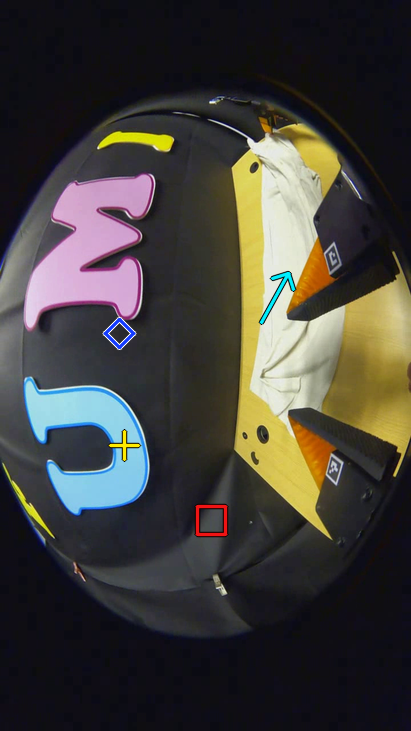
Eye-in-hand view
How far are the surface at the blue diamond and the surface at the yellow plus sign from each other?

21.2 cm

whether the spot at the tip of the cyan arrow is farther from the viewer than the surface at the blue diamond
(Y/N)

Y

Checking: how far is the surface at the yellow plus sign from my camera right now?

29.8 cm

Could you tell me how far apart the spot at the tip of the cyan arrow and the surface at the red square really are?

79.4 cm

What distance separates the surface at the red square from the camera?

47.9 cm

